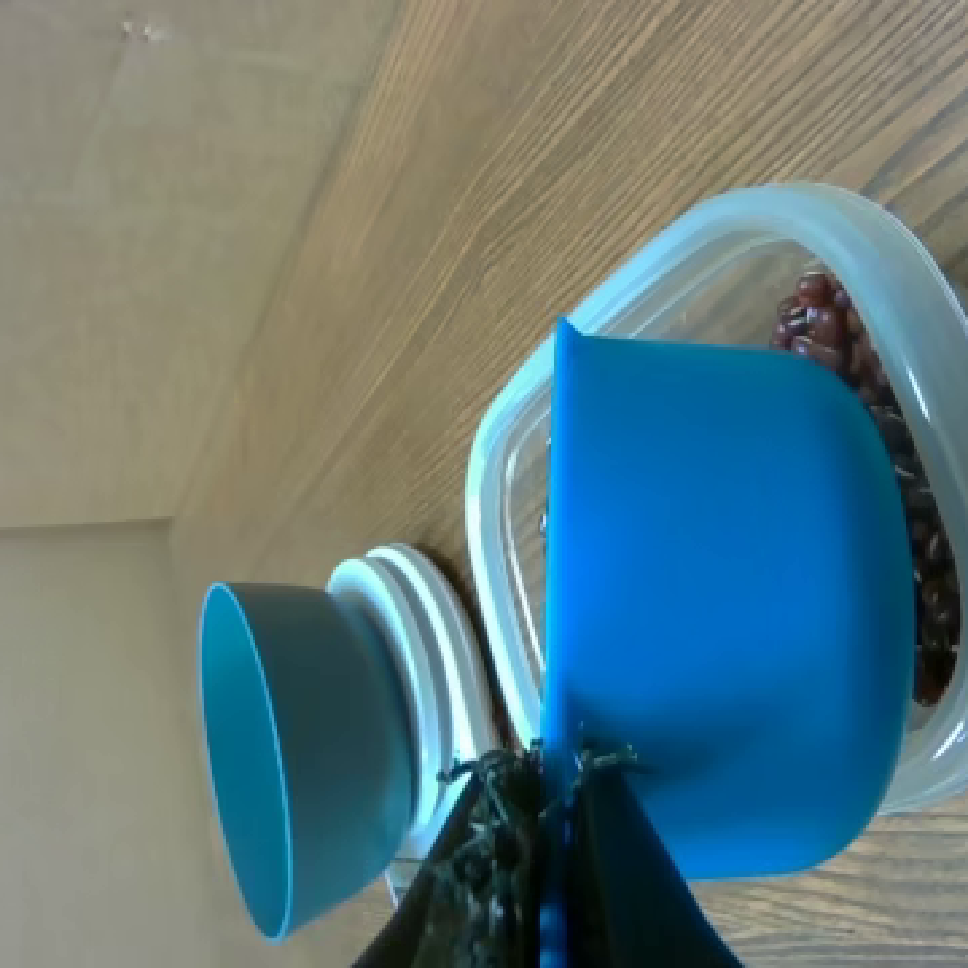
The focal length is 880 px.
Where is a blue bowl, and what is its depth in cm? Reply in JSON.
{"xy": [305, 721], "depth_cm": 35.7}
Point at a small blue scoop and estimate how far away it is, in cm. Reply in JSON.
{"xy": [730, 563], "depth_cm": 10.5}
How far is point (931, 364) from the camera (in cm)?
13.1
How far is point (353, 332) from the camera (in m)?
0.533
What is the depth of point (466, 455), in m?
0.419
